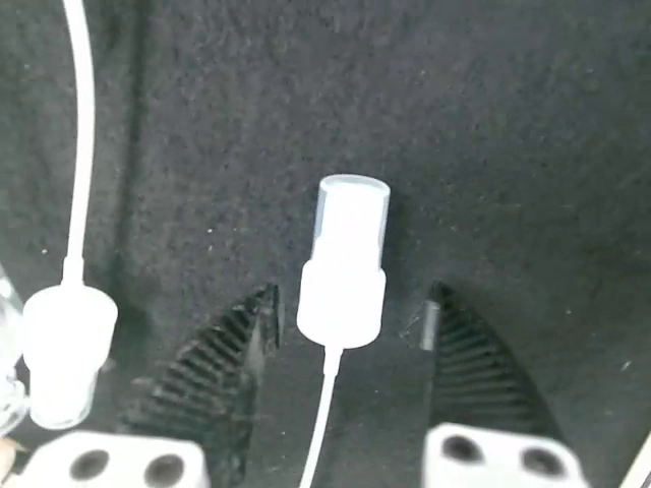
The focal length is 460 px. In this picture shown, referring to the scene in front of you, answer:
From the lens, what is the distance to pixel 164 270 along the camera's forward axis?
0.138m

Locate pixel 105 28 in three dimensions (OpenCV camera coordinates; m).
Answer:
(-0.050, -0.049, 0.108)

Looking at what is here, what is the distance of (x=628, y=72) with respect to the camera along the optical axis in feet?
0.353

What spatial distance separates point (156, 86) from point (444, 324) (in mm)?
91

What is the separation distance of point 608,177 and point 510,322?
5.0cm

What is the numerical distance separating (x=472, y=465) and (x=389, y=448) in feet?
0.335

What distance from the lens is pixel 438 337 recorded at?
0.349 ft

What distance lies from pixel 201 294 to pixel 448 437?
87 millimetres

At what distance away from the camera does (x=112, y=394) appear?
16.0 centimetres

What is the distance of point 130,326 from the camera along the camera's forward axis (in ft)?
0.482

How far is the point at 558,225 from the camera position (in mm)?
126

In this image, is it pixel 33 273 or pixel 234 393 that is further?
pixel 33 273

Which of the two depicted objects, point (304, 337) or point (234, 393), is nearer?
point (234, 393)

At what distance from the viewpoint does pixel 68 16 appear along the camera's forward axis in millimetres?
106

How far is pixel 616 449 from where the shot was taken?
0.532ft

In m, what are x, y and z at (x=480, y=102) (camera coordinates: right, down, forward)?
(0.039, -0.033, 0.113)

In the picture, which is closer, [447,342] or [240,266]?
[447,342]

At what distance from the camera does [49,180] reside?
4.97 inches

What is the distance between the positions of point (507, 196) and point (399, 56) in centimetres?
4.7

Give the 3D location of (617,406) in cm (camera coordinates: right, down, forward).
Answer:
(9.9, 5.6, 15.3)
